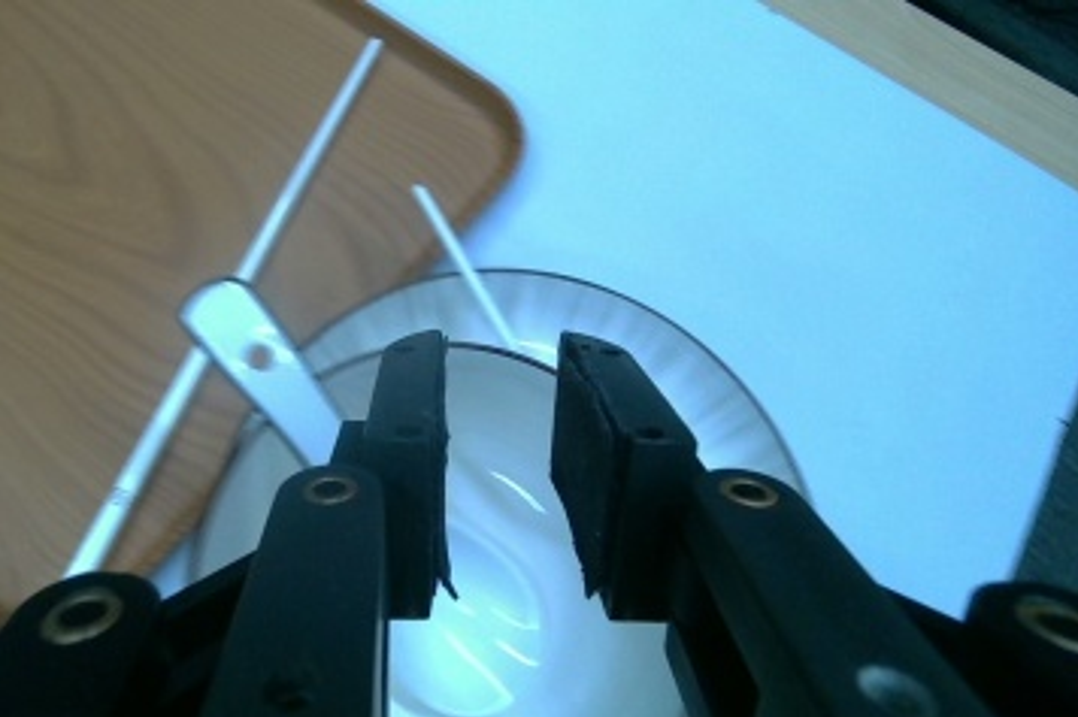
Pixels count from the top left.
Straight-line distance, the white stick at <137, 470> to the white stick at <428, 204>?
Roughly 14.1 centimeters in a straight line.
